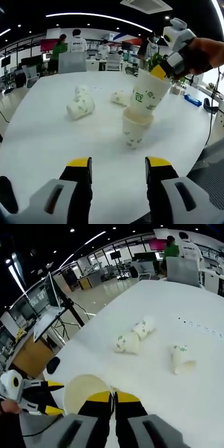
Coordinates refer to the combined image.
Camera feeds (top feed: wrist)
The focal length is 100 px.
| the spot at pixel 104,58 vs the upright paper cup at 134,132 depth delta (cm) | 277.1 |
| the spot at pixel 67,54 camera depth (cm) | 120.9 |
| the spot at pixel 125,105 camera depth (cm) | 44.6 |
| the spot at pixel 183,74/the spot at pixel 174,183 closer to camera | spot at pixel 174,183 |
| distance camera to the spot at pixel 161,153 (cm) | 24.1 |
| measured depth of the spot at pixel 105,164 (cm) | 20.9 |
